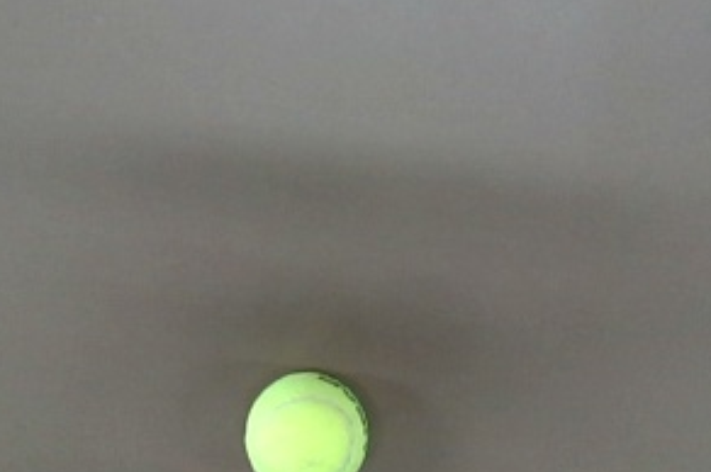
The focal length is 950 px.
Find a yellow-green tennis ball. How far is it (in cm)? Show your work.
Location: (308, 429)
Edge pixels: (247, 436), (366, 436)
Span in the image = 366 - 247 = 119 px
Actual span ≈ 6.4 cm
Distance from the camera = focal length * actual span / span in the image = 950 * 6.4 / 119 = 51.1 cm
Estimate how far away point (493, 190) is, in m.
0.519
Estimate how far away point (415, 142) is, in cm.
51.8
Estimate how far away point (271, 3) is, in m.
0.513
